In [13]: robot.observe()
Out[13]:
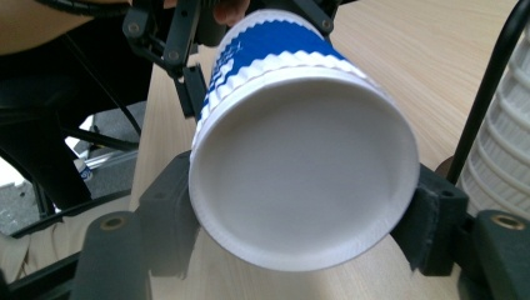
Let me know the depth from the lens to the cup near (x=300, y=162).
About 7.3 cm
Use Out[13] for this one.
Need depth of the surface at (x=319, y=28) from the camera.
About 15.8 cm
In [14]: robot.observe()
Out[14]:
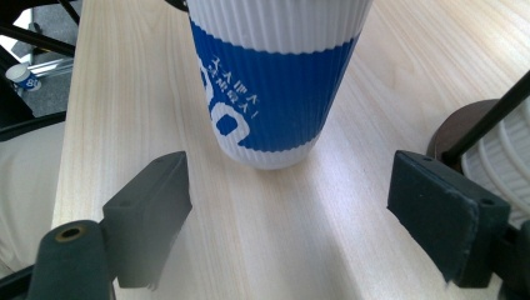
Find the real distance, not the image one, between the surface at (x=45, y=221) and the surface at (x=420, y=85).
About 34.4 cm
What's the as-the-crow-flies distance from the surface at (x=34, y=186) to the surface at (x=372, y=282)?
About 30.7 cm
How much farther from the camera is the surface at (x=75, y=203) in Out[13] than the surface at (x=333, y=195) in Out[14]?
34.0 cm
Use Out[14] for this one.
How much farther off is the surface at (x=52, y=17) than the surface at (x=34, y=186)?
About 100.8 cm
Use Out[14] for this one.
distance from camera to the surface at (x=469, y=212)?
About 6.4 cm
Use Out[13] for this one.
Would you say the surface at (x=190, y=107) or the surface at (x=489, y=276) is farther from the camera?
The surface at (x=190, y=107)
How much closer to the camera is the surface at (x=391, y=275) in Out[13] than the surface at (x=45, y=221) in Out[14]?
9.0 cm
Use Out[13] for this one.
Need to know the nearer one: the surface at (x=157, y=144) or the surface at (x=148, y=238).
The surface at (x=148, y=238)
